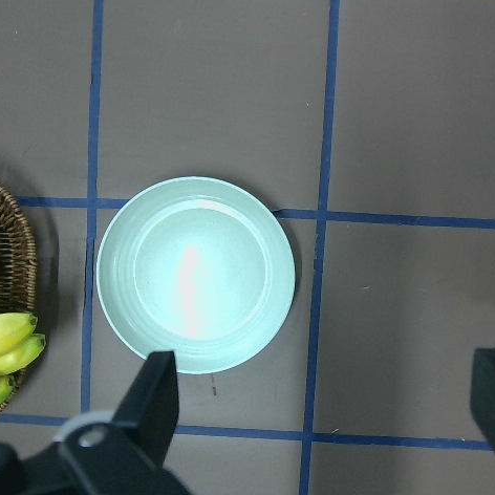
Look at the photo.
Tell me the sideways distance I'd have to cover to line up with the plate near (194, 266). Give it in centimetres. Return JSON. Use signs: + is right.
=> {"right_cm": -11.7}
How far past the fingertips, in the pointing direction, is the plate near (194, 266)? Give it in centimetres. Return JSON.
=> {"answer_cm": 34.2}
